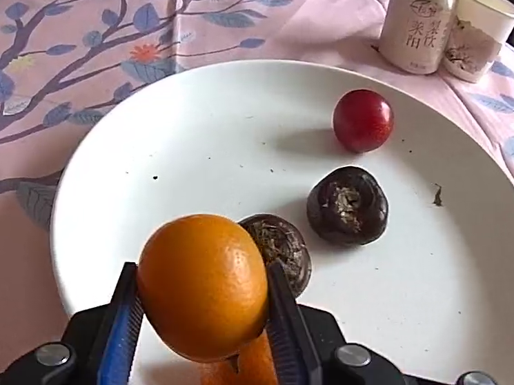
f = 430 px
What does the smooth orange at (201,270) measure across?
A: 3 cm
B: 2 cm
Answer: A
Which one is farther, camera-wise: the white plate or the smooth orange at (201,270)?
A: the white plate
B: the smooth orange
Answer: A
